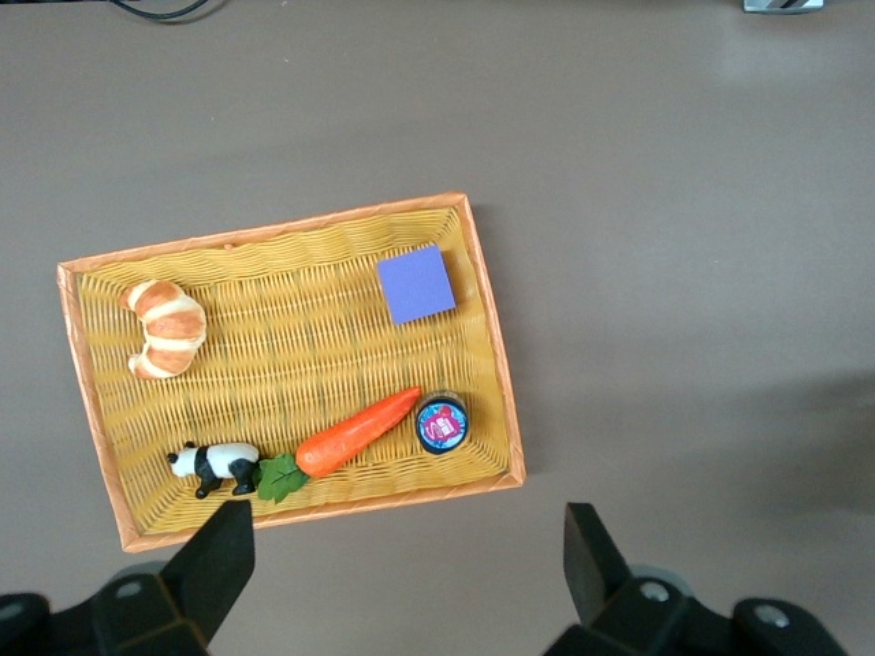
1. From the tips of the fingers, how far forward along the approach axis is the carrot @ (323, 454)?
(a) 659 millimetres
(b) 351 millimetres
(b) 351 millimetres
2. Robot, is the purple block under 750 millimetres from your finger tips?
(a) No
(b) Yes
(b) Yes
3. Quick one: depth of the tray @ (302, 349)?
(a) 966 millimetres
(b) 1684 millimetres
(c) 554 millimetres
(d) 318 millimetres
(c) 554 millimetres
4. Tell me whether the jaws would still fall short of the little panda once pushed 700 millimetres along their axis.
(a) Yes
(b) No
(b) No
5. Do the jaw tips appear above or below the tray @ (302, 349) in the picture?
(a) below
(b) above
(a) below
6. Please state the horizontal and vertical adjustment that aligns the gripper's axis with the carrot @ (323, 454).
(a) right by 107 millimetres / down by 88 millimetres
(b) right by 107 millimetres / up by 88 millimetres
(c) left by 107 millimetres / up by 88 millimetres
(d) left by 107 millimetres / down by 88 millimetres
(d) left by 107 millimetres / down by 88 millimetres
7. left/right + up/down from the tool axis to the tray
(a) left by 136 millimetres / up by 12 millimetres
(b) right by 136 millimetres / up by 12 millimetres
(a) left by 136 millimetres / up by 12 millimetres
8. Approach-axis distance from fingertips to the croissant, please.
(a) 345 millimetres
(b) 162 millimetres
(a) 345 millimetres
